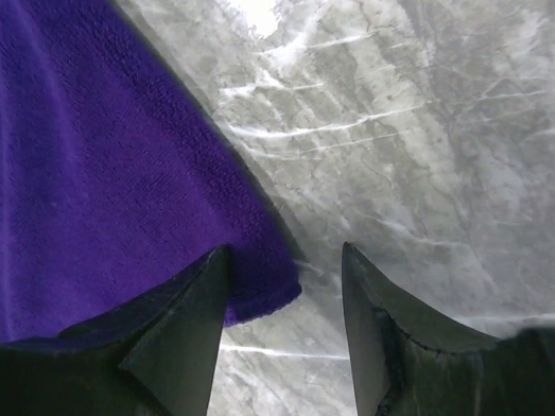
Q1. I want to know how far the spot at pixel (169, 167) is from the camera. [mm] Return JSON.
A1. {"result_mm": 157}

Q2. quick q: the spot at pixel (430, 44) under 50 millimeters from the cam? Return JSON.
A2. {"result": false}

Q3. What's the camera depth reading for the spot at pixel (517, 56) (mm)? Return JSON.
A3. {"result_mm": 102}

